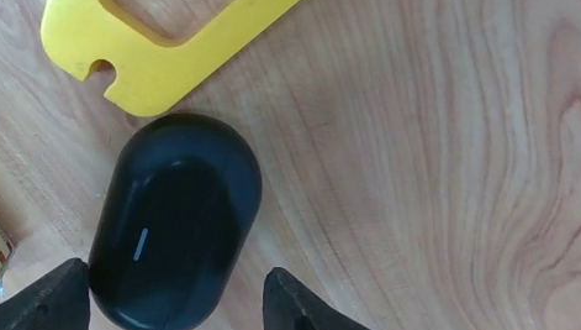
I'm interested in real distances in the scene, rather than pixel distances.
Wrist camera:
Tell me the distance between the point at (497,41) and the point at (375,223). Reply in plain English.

0.058 meters or so.

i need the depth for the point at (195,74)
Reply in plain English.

That's 0.126 meters.

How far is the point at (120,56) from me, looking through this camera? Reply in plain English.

It's 0.122 meters away.

